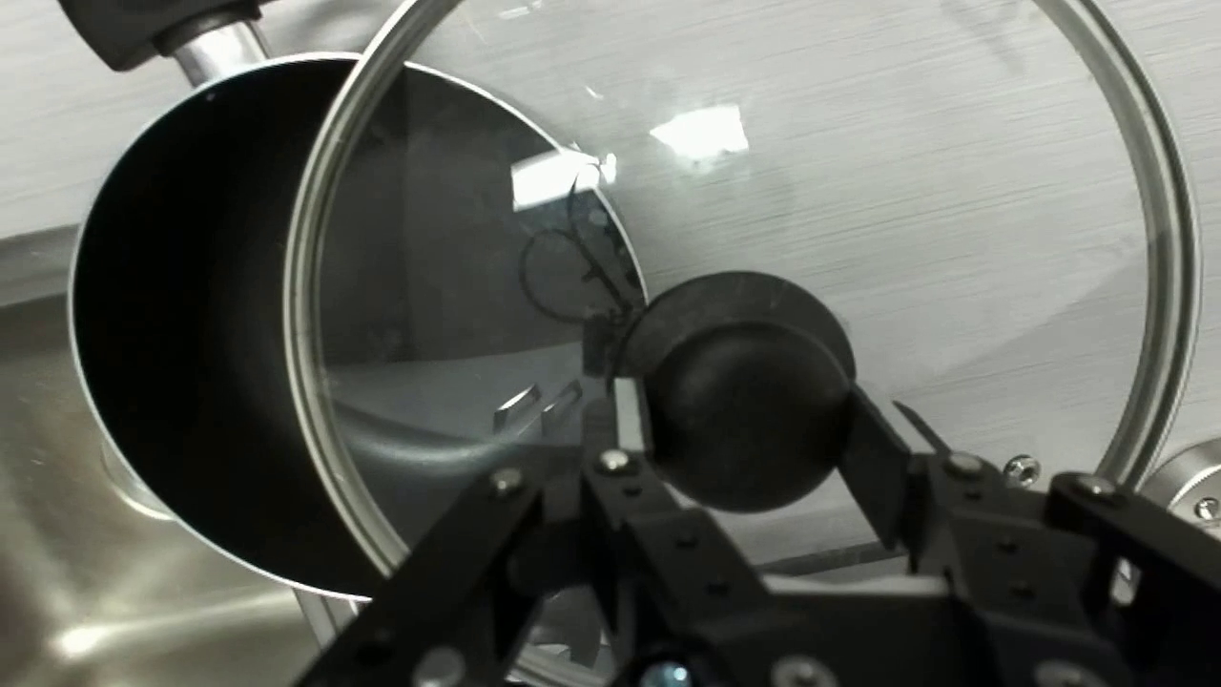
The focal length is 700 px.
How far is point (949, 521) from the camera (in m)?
0.10
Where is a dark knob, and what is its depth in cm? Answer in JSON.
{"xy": [749, 405], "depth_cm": 15.1}
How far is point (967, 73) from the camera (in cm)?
35.7
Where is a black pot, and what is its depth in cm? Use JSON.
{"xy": [210, 323], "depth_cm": 38.0}
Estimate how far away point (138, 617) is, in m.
0.66
